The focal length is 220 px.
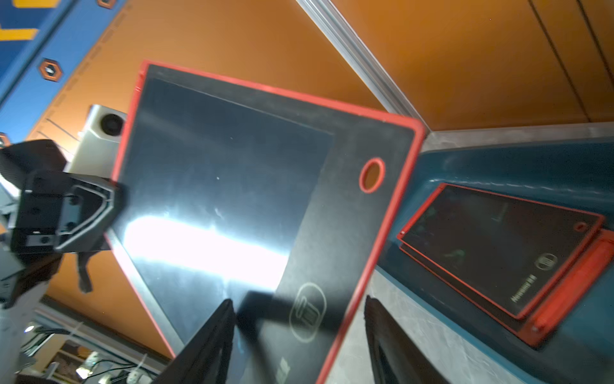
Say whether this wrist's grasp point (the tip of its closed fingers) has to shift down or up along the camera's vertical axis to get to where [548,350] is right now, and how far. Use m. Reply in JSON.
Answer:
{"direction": "down", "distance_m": 0.104}

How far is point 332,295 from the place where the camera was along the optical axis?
0.074 metres

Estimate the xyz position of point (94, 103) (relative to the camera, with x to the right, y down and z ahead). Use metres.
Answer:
(-0.494, -0.188, 0.515)

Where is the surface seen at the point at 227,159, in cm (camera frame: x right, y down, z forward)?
(-3.8, -1.4, 11.3)

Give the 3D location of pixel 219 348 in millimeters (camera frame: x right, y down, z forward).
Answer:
(-25, 47, 67)

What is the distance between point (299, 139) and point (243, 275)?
0.062 m

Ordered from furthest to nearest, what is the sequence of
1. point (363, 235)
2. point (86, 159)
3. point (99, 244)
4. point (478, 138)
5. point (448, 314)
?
point (478, 138), point (448, 314), point (86, 159), point (99, 244), point (363, 235)

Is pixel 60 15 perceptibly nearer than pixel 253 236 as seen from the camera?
No

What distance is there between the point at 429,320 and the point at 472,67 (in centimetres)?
43.0

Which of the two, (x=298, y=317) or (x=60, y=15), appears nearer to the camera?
(x=298, y=317)

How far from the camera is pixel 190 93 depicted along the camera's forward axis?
0.461 ft

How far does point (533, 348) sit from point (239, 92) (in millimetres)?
366

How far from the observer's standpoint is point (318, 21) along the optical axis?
0.560 m

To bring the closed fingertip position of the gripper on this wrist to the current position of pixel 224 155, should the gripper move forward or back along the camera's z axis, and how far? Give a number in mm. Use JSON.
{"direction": "forward", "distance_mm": 19}

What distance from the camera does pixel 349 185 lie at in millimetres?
75

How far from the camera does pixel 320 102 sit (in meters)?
0.086

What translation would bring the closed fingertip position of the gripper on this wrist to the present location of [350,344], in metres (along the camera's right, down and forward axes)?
(0.093, 0.221, 0.304)

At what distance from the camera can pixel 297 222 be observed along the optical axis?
0.086 metres

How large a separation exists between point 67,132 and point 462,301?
861 millimetres

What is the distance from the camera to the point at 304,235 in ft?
0.273

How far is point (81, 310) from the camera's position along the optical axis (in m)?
0.595

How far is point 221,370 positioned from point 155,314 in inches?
3.93

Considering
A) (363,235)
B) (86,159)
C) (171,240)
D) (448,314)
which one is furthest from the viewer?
(448,314)

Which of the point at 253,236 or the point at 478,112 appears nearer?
the point at 253,236

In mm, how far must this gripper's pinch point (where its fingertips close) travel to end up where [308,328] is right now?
18

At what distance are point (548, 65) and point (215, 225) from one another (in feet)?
1.659

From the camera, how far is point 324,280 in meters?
0.077
